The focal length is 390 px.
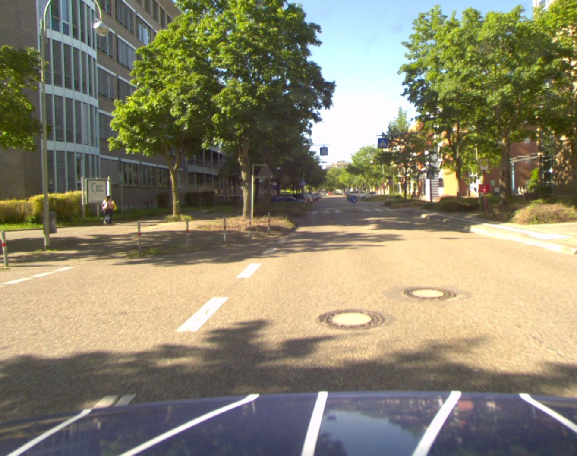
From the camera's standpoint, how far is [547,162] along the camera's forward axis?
30493 mm

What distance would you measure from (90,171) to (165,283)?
2396 centimetres

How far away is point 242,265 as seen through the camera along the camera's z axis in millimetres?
9719

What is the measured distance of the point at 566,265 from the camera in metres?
8.36

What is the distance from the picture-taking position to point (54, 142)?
2600cm

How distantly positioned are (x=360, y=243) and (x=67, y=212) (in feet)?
53.2

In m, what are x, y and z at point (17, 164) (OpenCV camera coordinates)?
(-15.50, -3.79, 24.14)

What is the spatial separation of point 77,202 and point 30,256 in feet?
35.6

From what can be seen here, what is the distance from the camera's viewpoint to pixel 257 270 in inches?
356

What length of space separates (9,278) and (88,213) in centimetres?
1451

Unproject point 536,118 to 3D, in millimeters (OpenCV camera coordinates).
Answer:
(13561, -5898, 19738)

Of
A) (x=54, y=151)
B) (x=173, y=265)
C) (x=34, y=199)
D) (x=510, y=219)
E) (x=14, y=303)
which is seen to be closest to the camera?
(x=14, y=303)

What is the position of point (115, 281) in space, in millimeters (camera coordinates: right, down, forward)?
(-3521, 1086, 8702)

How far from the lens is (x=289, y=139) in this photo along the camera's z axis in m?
26.5

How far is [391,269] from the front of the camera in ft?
27.4

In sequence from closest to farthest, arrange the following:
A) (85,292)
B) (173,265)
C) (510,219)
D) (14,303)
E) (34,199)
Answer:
(14,303)
(85,292)
(173,265)
(510,219)
(34,199)

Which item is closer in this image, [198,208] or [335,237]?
[335,237]

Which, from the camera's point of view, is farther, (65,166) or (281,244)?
(65,166)

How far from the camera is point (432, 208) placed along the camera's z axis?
28.9 m

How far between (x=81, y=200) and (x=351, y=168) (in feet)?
191

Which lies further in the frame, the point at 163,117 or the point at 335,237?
the point at 163,117

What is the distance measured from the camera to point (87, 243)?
49.1 ft

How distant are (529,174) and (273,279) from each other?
227ft
